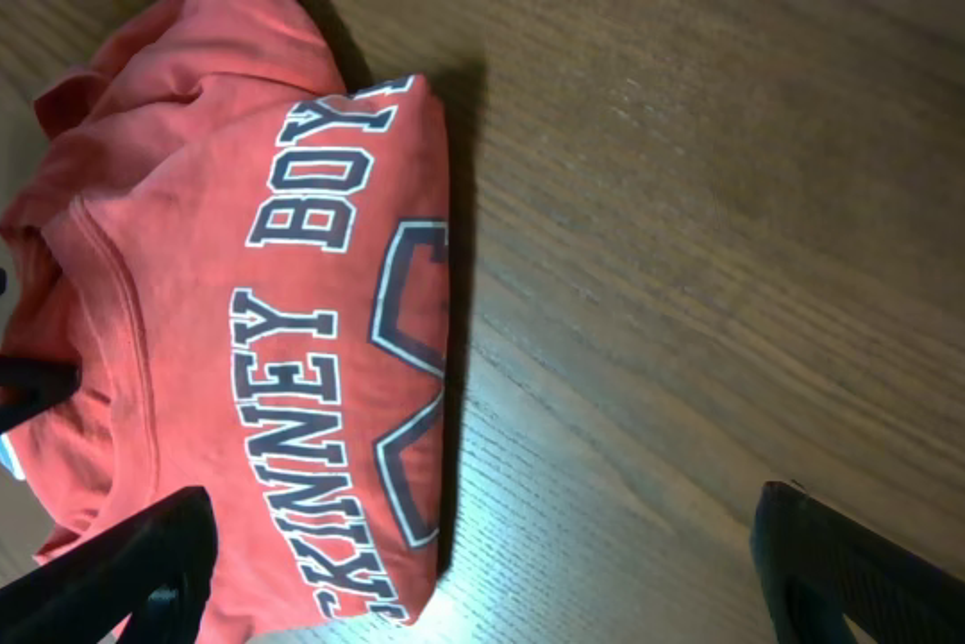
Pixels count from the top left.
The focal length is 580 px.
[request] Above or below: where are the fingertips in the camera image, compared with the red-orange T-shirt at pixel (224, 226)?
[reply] below
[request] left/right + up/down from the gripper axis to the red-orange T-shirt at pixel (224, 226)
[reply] 104 millimeters left and 9 millimeters up
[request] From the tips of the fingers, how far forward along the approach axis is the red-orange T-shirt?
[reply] 155 millimeters
